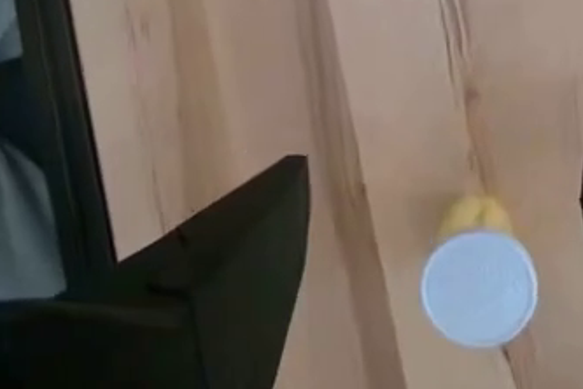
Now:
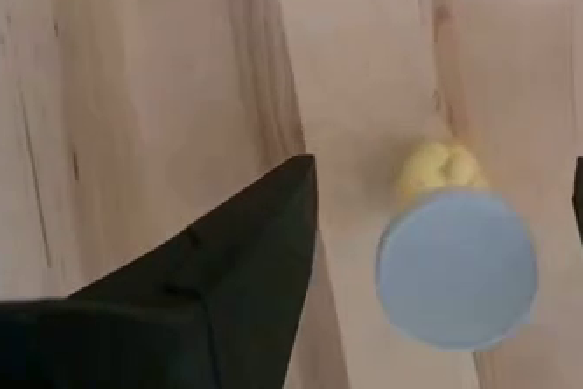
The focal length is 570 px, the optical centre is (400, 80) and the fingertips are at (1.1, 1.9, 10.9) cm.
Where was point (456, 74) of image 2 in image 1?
[485, 141]
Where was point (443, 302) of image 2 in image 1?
[472, 308]
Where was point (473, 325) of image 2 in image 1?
[496, 325]
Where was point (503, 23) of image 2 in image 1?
[520, 98]
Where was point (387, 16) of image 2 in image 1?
[429, 98]
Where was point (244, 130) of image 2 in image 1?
[322, 192]
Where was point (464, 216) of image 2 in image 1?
[483, 245]
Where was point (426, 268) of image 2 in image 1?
[457, 285]
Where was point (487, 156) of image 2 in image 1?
[513, 206]
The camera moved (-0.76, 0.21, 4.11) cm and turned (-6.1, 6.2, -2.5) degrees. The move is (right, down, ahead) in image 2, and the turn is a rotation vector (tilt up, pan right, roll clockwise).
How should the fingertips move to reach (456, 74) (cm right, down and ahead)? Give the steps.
Match in image 1: (485, 141)
Lens distortion: small
With the camera's turn undone = (485, 141) rotated by (6.1, -6.2, 2.5) degrees = (421, 82)
Disparity in x = 421 − 456 = -35 px
Pixels from centre = 421 − 400 = 21 px
Depth = (focal length × move right − pixels from centre × move ahead) / disparity = (570 × (-0.76) − 21 × 4.11) / (-35) = (-433.2 − 86.31) / (-35) = -519.51 / (-35) = 14.8 cm
Right of the camera = (x − centre x) × depth / focal length = (456 − 400) × 14.8 / 570 = 1.5 cm
Down from the camera = (y − centre y) × depth / focal length = (74 − 80) × 14.8 / 570 = -0.2 cm
From the fingertips = (right, down, depth) − fingertips = (1.5, -0.2, 14.8) − (1.1, 1.9, 10.9) = (0.4, -2.1, 3.9) cm
Between the fingers? no
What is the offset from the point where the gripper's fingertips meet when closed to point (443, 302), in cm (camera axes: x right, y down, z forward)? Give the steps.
Match in image 1: (472, 308)
Lens distortion: small
With the camera's turn undone = (472, 308) rotated by (6.1, -6.2, 2.5) degrees = (400, 240)
Disparity in y = 240 − 302 = -62 px
Pixels from centre = 240 − 80 = 160 px
Depth = (focal length × move down − pixels from centre × move ahead) / disparity = (570 × 0.21 − 160 × 4.11) / (-62) = (119.7 − 657.6) / (-62) = -537.9 / (-62) = 8.7 cm
Right of the camera = (x − centre x) × depth / focal length = (443 − 400) × 8.7 / 570 = 0.7 cm
Down from the camera = (y − centre y) × depth / focal length = (302 − 80) × 8.7 / 570 = 3.4 cm
From the fingertips = (right, down, depth) − fingertips = (0.7, 3.4, 8.7) − (1.1, 1.9, 10.9) = (-0.4, 1.5, -2.2) cm
Between the fingers? maybe
